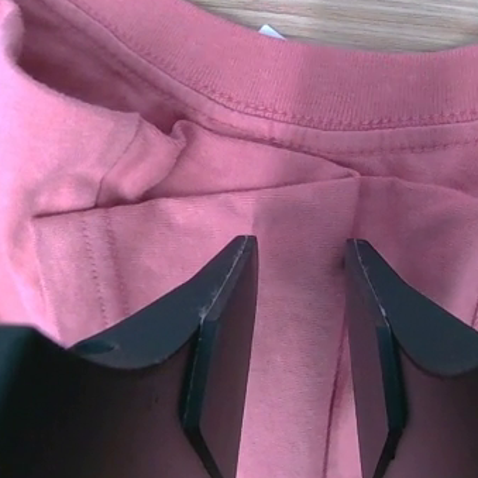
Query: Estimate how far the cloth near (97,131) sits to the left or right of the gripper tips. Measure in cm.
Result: From here, 5.3 centimetres left.
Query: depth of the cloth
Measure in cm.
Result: Looks like 14.7 centimetres.
